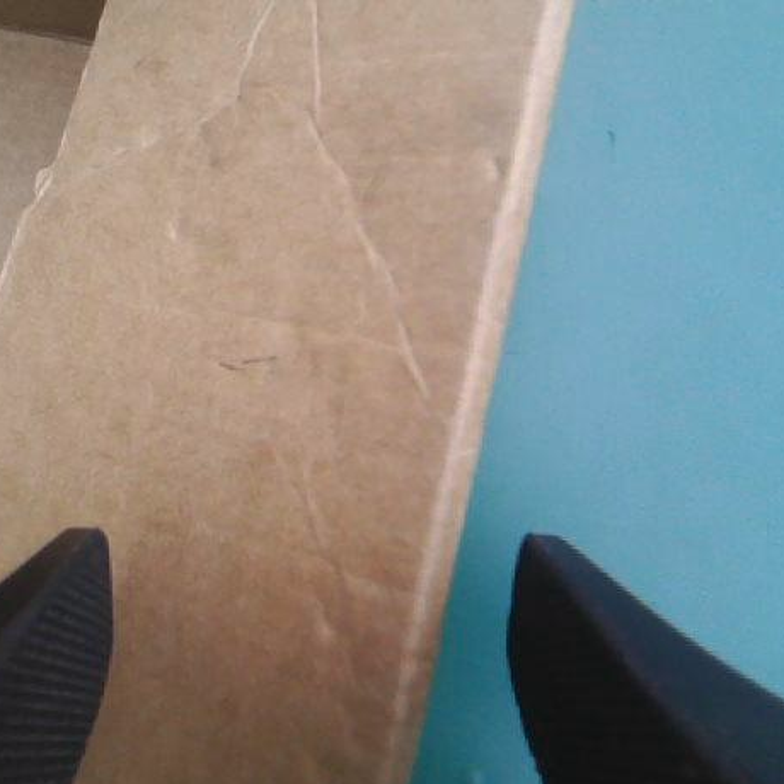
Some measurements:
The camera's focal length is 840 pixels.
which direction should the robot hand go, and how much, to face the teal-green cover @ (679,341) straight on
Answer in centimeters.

right: 9.7 centimeters, up: 0.2 centimeters

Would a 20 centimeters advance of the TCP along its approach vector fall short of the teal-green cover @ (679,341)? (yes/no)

no

